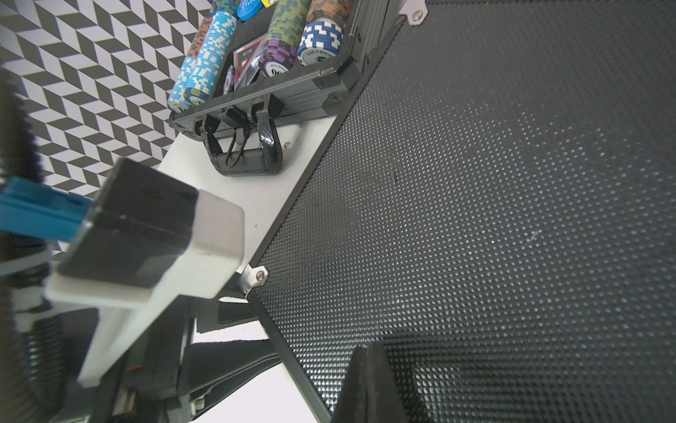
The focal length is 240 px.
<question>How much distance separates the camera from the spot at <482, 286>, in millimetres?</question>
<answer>Maybe 95 millimetres.</answer>
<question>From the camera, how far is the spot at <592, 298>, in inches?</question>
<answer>I'd estimate 3.0 inches.</answer>
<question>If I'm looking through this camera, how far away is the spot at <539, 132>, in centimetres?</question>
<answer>9.7 centimetres from the camera.</answer>
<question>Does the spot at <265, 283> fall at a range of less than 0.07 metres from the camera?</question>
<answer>no</answer>
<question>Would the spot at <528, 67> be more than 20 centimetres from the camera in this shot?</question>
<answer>no</answer>
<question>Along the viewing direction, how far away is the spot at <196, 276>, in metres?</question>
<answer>Estimated at 0.097 metres.</answer>
